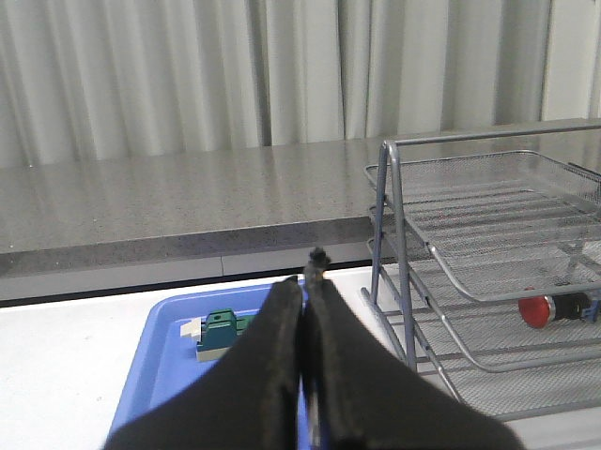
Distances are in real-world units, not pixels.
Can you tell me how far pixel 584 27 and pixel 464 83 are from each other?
34.6cm

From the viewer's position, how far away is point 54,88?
127.3cm

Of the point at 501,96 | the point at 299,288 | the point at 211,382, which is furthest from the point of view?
the point at 501,96

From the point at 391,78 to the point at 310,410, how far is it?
1.344 m

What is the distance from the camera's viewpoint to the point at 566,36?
1.322m

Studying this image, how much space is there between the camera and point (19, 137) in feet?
4.290

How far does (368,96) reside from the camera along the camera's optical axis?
134.8 cm

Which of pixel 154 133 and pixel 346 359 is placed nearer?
pixel 346 359

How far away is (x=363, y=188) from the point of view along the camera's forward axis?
2.974 ft

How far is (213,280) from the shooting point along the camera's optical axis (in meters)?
0.790

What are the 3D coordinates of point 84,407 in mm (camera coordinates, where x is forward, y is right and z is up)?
(528, -247, -231)

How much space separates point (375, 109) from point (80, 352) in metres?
1.008

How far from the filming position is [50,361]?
61.1 centimetres

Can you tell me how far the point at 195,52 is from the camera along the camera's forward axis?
1227mm

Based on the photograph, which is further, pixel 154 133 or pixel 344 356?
pixel 154 133

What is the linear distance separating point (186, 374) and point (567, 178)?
1.816 ft

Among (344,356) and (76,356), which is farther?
(76,356)

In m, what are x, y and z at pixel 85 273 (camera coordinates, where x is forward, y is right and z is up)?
(0.750, -0.348, -0.112)

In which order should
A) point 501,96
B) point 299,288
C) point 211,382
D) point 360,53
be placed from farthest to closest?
point 501,96, point 360,53, point 299,288, point 211,382

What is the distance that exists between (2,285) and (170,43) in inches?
30.46

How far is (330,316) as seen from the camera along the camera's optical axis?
3.85 inches

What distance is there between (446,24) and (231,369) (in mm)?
1382

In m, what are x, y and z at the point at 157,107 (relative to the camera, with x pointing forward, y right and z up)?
(1.279, -0.399, 0.269)
